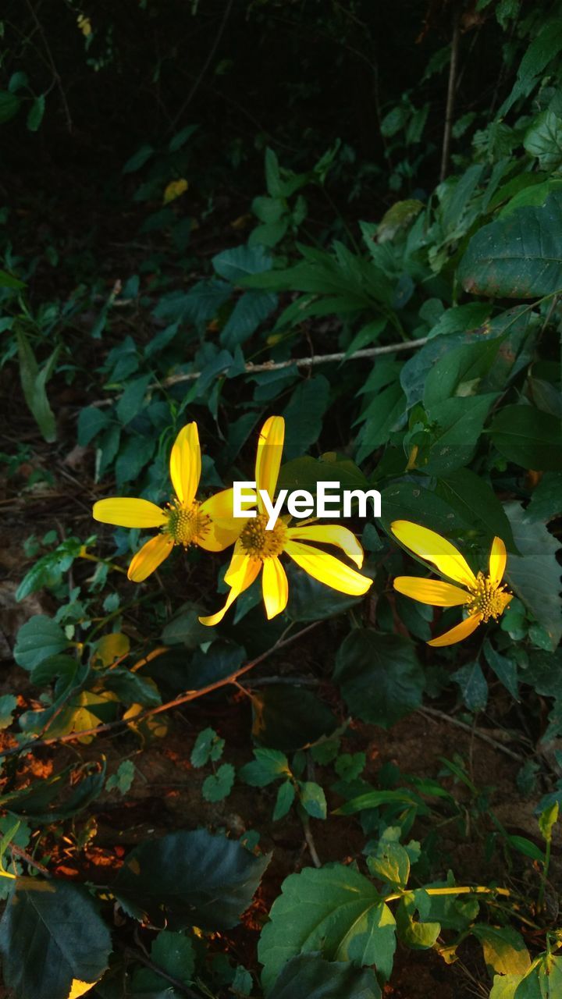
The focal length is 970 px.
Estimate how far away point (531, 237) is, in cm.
24.8
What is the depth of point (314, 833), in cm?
30.1
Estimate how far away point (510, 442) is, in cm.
24.8
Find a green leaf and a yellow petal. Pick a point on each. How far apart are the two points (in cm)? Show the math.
Green leaf: pixel (189, 881), depth ≈ 27.1 cm
Yellow petal: pixel (269, 456), depth ≈ 21.9 cm
Offset in the image plane ≈ 11.8 cm
Depth offset = 27.1 − 21.9 = 5.2 cm
Total distance = √(offset in the image plane² + depth offset²) = √(11.8² + 5.2²) = 12.9 cm
